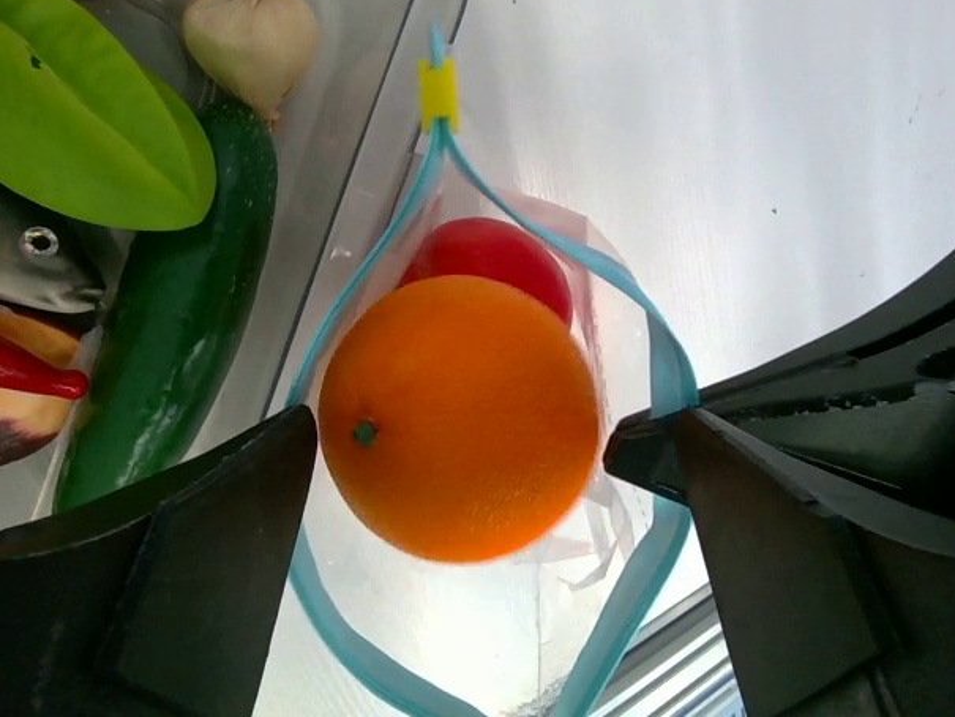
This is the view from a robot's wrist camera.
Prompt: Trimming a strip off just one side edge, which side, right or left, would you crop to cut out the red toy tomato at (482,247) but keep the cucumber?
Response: right

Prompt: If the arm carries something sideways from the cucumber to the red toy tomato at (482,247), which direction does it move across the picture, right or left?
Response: right

